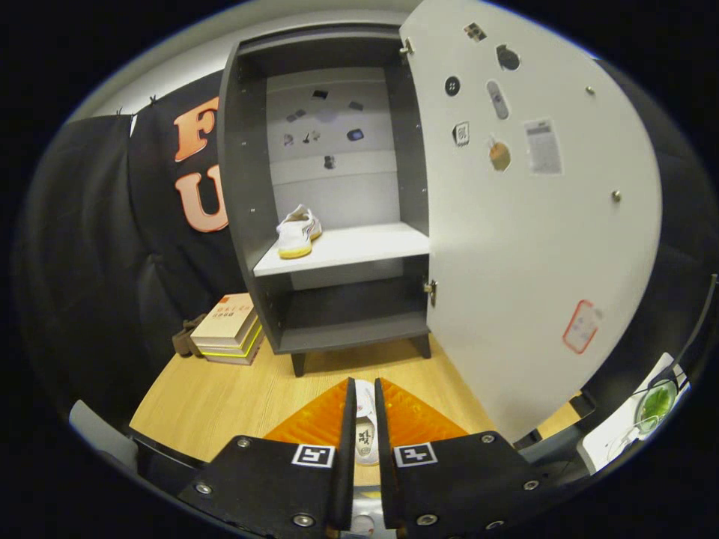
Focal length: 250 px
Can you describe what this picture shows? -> A gripper with orange fingers reaches toward a small grey cabinet with its white door open, standing on a wooden table beside a stack of books, with a shoe on its shelf.
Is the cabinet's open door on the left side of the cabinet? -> No, it's on the right side.
What's the as-the-crow-flies distance from point <448, 293> to the shelf @ <367, 242>? Reply in plain English. -> Point <448, 293> and the shelf @ <367, 242> sit about 20.2 cm from each other.
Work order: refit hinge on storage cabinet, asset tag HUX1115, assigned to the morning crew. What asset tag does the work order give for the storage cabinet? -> The asset tag is HUX1115.
Let me know the depth of point <252, 314>. Reply in plain English. -> In camera coordinates, point <252, 314> has a depth of 64.6 cm.
Next: the shelf @ <367, 242> or point <226, 272>, which is closer to the camera? Reply in plain English. -> Weighing the shelf @ <367, 242> against point <226, 272> for camera distance, the nearer is the shelf @ <367, 242>.
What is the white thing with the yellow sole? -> A shoe.
